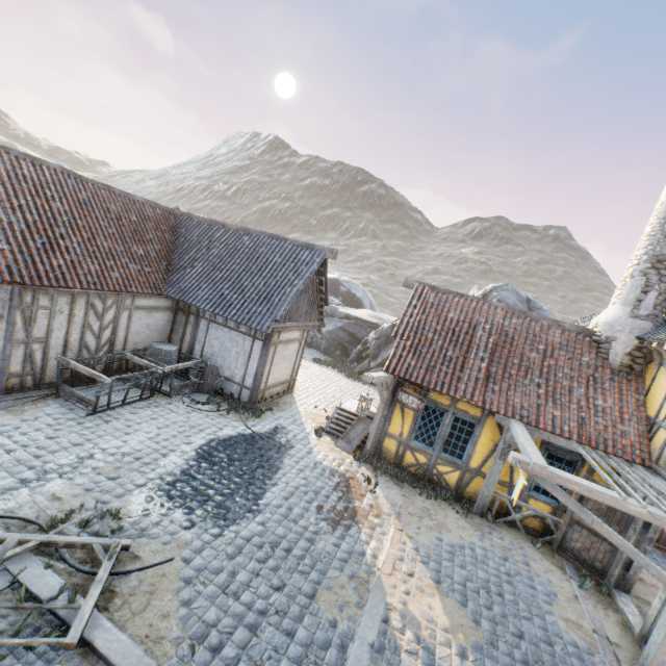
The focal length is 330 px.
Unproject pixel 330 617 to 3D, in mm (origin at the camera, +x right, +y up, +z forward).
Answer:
(-41, -4497, 5262)

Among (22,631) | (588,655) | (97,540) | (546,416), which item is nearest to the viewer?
(22,631)

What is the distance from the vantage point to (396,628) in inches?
213

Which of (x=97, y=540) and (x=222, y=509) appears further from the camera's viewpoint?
(x=222, y=509)

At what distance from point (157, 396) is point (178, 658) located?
762 cm

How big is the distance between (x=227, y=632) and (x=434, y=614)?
3.55 metres

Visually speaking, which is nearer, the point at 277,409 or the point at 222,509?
the point at 222,509

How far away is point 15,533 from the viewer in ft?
16.3

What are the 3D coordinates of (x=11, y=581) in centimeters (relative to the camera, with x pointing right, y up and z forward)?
(-433, -335, 449)

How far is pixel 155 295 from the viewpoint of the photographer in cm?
1134

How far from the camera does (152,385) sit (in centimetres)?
1014

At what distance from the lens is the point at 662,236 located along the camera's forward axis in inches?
360

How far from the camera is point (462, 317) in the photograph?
10.7m

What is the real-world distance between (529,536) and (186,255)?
562 inches

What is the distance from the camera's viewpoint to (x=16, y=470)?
6285 millimetres

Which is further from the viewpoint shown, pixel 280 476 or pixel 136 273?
pixel 136 273

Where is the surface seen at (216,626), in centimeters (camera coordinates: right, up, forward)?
(-163, -413, 468)

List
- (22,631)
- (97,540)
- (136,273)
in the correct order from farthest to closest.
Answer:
(136,273) > (97,540) > (22,631)

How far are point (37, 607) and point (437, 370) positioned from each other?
9.04 m

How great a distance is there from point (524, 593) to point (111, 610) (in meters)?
7.56

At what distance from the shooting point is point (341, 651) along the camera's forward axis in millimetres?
4820

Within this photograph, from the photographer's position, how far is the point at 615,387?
9.03 m

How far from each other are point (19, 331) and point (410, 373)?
33.3 feet
